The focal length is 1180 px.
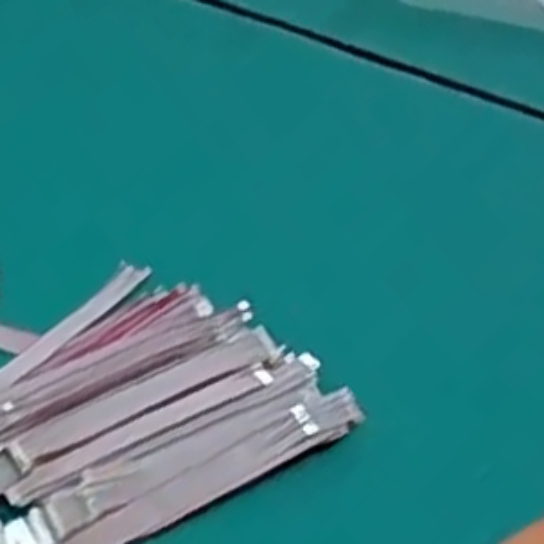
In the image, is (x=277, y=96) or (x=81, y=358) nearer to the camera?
(x=81, y=358)

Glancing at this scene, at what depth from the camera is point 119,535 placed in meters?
0.363

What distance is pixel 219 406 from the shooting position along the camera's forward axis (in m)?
0.387

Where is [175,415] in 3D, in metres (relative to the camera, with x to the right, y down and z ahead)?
(-0.030, 0.046, 0.384)

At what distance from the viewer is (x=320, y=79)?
0.524 m

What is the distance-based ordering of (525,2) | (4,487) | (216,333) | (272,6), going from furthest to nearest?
(272,6) → (525,2) → (216,333) → (4,487)

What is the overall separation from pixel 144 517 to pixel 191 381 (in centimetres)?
4.8

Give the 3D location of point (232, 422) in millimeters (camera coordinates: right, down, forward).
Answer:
(-12, 48, 383)

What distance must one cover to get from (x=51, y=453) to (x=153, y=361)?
0.045 m

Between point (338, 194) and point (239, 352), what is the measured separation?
0.153m

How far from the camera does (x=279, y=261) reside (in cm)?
55.3

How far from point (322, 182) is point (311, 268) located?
4.1 centimetres

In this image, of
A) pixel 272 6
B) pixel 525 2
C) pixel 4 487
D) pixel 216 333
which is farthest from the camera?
pixel 272 6

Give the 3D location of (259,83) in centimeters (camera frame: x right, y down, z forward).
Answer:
(-0.6, -8.6, 54.0)

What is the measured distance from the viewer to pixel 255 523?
1.212 ft

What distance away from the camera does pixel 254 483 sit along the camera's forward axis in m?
0.375

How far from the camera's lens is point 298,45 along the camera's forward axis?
1.743 feet

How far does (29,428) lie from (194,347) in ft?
0.193

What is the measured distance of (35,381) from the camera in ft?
1.268

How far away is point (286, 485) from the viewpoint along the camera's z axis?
0.375 meters

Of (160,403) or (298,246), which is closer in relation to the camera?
(160,403)

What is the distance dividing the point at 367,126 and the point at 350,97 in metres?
0.015

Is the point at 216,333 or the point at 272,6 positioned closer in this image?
the point at 216,333
